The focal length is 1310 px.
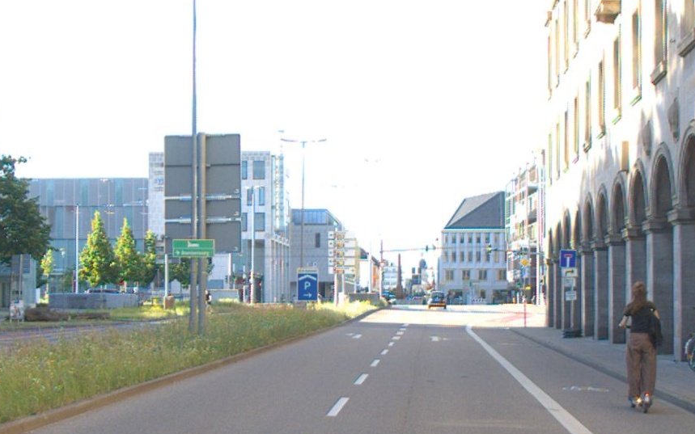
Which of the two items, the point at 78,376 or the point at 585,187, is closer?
the point at 78,376

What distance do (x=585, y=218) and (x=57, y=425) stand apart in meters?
35.6

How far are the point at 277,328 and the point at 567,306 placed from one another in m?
20.4

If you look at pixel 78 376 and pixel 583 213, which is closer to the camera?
pixel 78 376

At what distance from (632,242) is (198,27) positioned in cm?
1345

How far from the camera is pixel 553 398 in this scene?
20.1m

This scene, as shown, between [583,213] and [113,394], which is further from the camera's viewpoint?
[583,213]

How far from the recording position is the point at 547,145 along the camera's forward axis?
61.7 metres

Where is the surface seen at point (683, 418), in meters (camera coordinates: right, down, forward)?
(4.31, 2.49, 17.22)

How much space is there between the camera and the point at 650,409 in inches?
723

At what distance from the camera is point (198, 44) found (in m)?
31.9

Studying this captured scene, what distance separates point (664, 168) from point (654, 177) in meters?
3.80

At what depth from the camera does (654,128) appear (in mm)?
33030

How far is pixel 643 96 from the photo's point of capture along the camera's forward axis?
34428 mm

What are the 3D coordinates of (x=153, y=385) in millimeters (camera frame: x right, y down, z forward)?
(-2941, 2440, 19534)

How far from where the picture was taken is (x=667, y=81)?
3116 cm

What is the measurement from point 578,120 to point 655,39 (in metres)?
20.8

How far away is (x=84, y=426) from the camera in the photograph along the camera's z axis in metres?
14.0

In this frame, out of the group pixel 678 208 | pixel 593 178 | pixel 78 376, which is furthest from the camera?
pixel 593 178

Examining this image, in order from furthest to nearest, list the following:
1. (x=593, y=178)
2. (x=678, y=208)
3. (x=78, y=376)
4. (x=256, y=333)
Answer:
(x=593, y=178), (x=256, y=333), (x=678, y=208), (x=78, y=376)

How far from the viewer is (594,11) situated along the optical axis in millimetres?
39965

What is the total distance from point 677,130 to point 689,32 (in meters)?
2.67

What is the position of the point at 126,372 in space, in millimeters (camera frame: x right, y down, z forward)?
(-3305, 2212, 19305)
